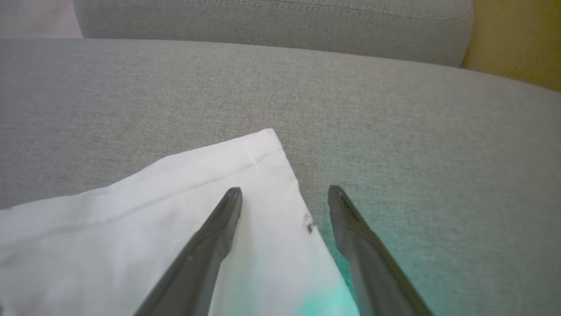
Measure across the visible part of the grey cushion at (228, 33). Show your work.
Physical size ≈ 50.1 cm
Endpoints: (82, 33), (470, 33)
Apparent size = 470 − 82 = 388 px
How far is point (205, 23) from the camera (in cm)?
25.3
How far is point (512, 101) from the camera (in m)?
0.153
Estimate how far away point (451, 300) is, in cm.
9.7
